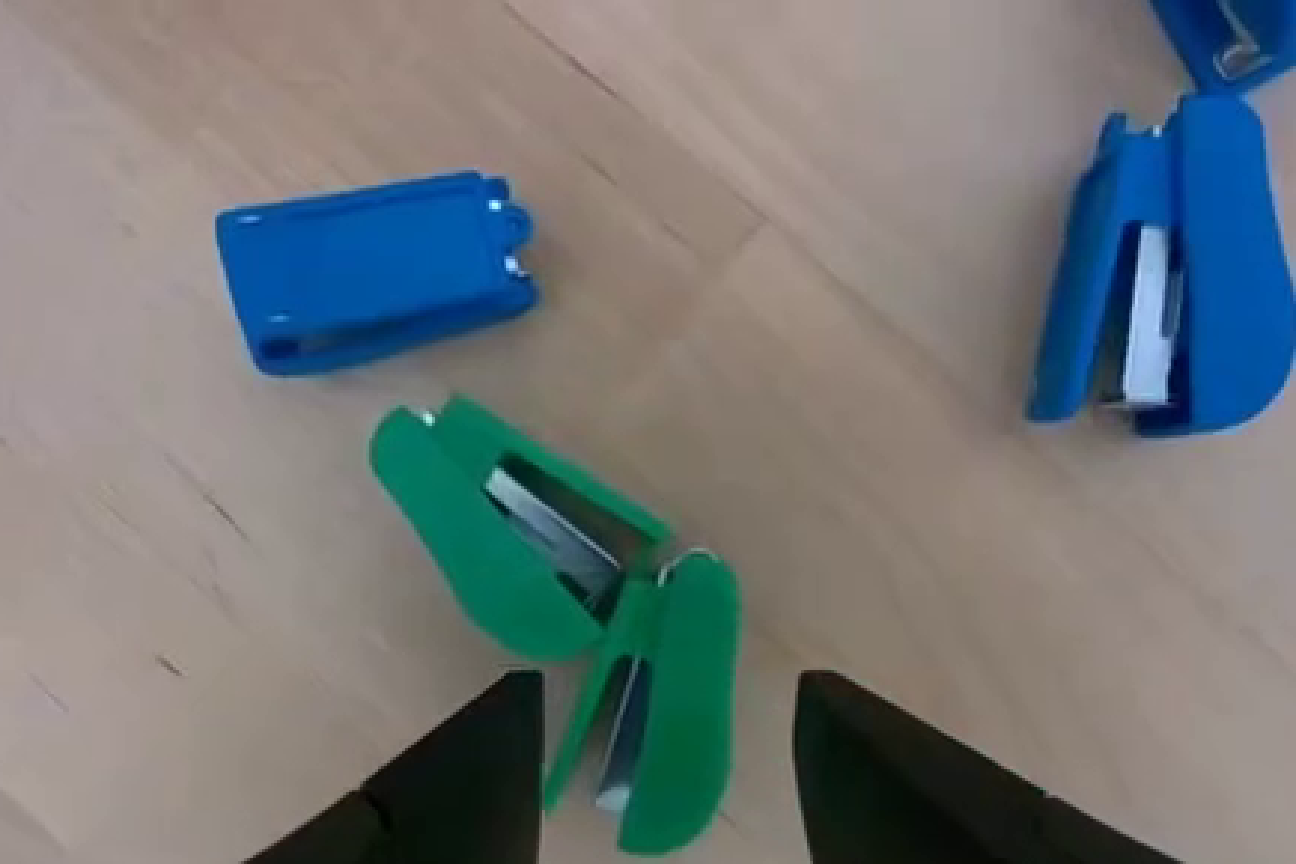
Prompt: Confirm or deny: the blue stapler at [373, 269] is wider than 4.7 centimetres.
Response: no

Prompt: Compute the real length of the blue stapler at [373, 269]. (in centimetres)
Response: about 3.5 centimetres

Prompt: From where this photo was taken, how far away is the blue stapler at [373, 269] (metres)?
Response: about 0.119 metres

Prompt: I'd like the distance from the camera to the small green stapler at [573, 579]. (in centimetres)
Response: about 12.6 centimetres

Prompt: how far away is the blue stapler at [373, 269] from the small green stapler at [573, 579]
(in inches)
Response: about 1.8 inches

